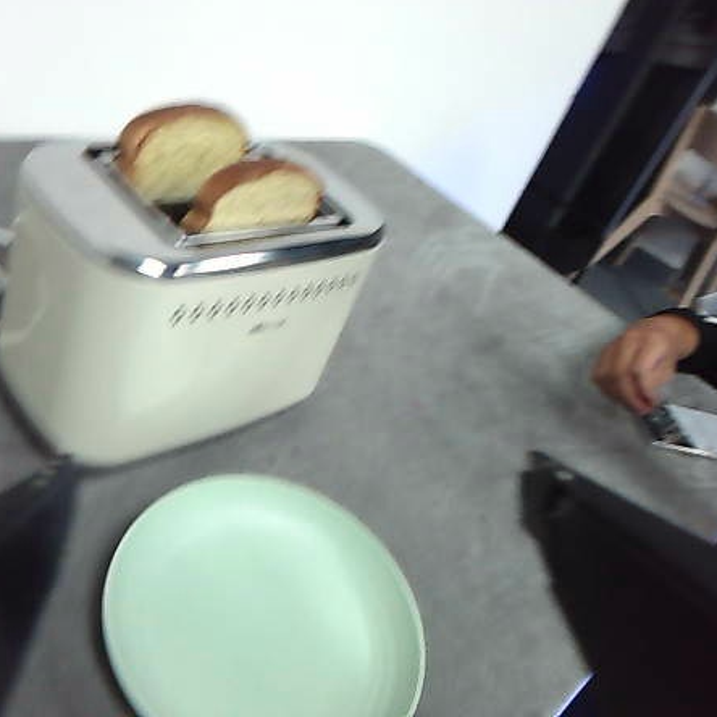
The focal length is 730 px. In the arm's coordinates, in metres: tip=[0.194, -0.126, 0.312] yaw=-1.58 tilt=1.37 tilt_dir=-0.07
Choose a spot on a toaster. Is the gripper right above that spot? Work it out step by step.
Toaster: pixel (178, 331)
Spot straight below the gripper: below the picture
Error right in the picture ~ -0.030 m
Error up in the picture ~ 0.278 m
Picture right, in the arm's axes = (cos(yaw), sin(yaw)) = (cos(-1.58), sin(-1.58)) = (-0.009, -1.000)
Picture up, in the arm's axes = (-sin(yaw), cos(yaw)) = (1.000, -0.009)
Move = error right * picture right + error up * picture up = -0.030 * (-0.009, -1.000) + 0.278 * (1.000, -0.009) = (0.278, 0.027) m
New position = tip + move = (0.194, -0.126) + (0.278, 0.027) = (0.472, -0.099) m
Distance to move = sqrt(0.278**2 + 0.027**2) = 0.279 m
Lined up (within 0.02 m)? 0.279 >= 0.02, so no
